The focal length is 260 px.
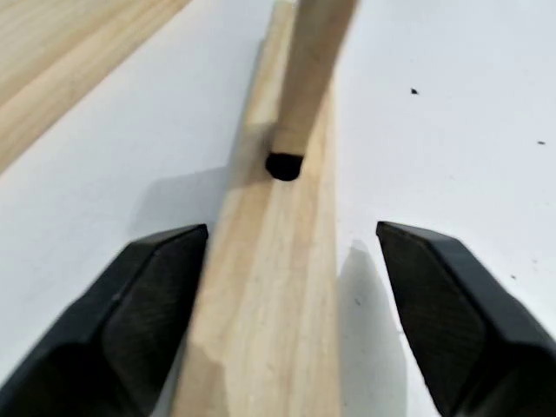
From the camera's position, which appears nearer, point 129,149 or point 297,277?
point 297,277

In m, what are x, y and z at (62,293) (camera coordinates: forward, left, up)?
(0.083, 0.069, -0.022)

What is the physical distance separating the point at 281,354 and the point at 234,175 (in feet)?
0.185

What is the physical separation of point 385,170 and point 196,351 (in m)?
0.102

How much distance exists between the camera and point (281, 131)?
0.075m

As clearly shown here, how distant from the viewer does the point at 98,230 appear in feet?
0.312

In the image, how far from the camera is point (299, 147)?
0.260 feet

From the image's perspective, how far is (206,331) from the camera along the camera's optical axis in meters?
0.066

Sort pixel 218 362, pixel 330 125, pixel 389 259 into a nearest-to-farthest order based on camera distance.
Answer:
1. pixel 218 362
2. pixel 389 259
3. pixel 330 125

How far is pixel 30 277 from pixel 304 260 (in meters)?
0.089

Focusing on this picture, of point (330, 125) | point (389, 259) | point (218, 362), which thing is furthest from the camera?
point (330, 125)

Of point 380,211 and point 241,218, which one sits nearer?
point 241,218

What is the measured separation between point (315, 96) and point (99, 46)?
0.142 metres

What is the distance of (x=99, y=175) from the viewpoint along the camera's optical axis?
107 mm

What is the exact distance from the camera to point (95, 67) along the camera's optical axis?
13.7cm

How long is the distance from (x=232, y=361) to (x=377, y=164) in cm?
9.9

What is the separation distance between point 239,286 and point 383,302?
0.050 m

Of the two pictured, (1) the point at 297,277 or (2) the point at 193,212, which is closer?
(1) the point at 297,277

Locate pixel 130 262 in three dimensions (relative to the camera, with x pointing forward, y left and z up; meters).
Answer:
(0.063, 0.036, -0.009)

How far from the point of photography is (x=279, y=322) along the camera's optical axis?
7.0 cm

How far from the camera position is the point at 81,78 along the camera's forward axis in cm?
13.2

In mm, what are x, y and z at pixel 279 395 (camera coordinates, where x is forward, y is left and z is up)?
(62, 1, -40)

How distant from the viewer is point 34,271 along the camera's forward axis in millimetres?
87
